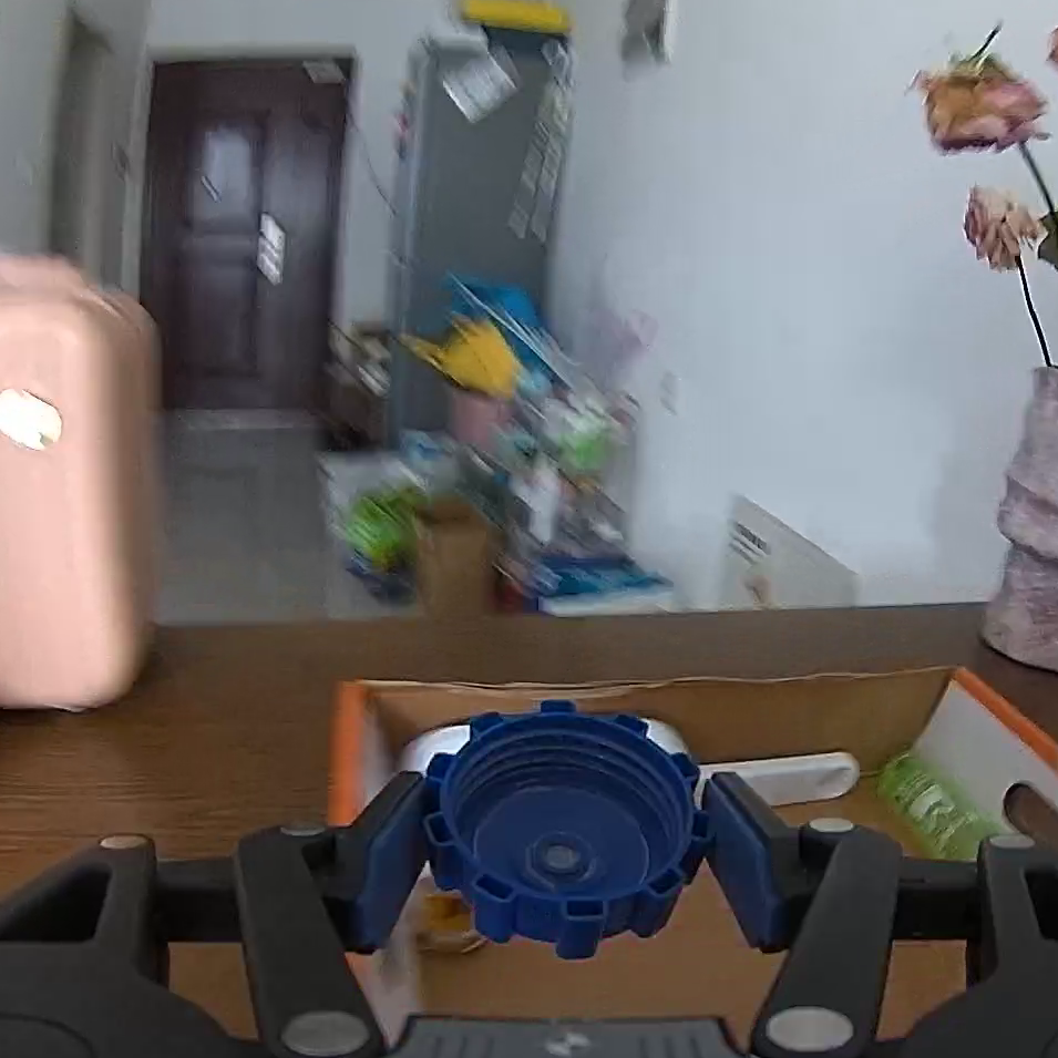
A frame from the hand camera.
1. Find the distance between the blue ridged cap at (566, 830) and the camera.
14.2 cm.
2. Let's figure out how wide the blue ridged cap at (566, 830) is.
4.4 cm.
